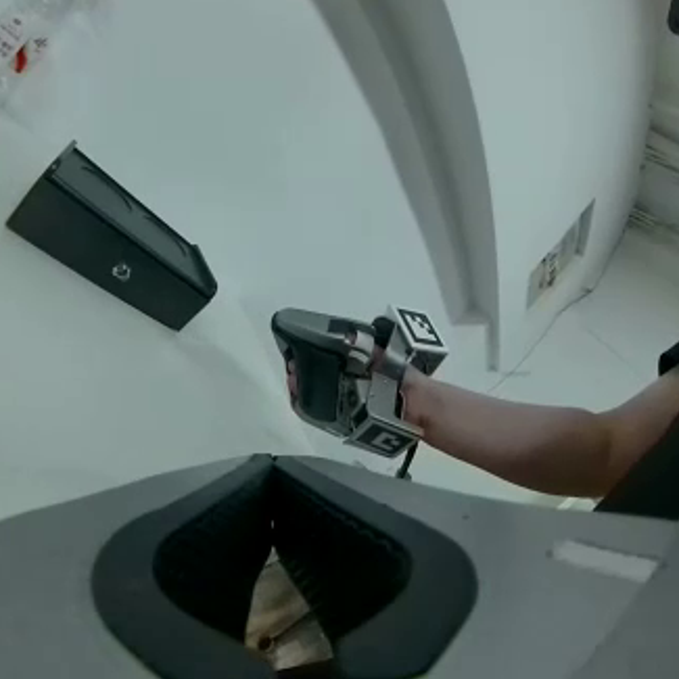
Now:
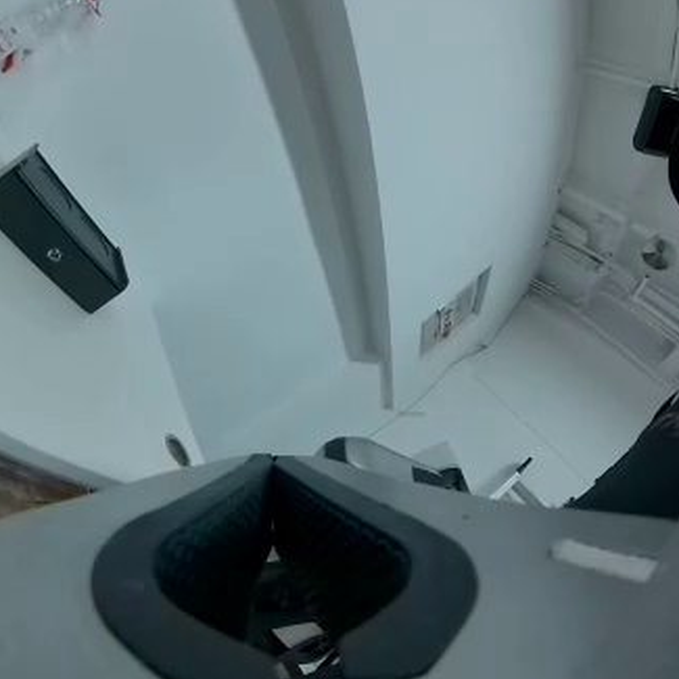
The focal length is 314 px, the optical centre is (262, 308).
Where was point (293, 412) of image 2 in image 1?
hidden
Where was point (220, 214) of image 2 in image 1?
[299, 183]
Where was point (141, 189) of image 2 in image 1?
[205, 171]
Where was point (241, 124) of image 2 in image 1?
[305, 74]
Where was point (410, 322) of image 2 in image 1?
[518, 274]
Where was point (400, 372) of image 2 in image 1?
[507, 330]
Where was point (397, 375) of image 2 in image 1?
[505, 333]
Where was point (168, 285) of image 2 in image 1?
[252, 273]
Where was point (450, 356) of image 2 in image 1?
[555, 305]
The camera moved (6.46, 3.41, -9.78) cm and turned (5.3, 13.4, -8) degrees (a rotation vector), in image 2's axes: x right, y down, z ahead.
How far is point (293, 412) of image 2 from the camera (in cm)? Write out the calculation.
Same point in image 1: hidden, so can't triangulate
Depth ≈ 156.4 cm
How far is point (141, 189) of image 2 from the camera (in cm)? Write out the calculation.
Same point in image 1: (205, 171)
Lens distortion: too large to triangulate
Depth ≈ 67.3 cm
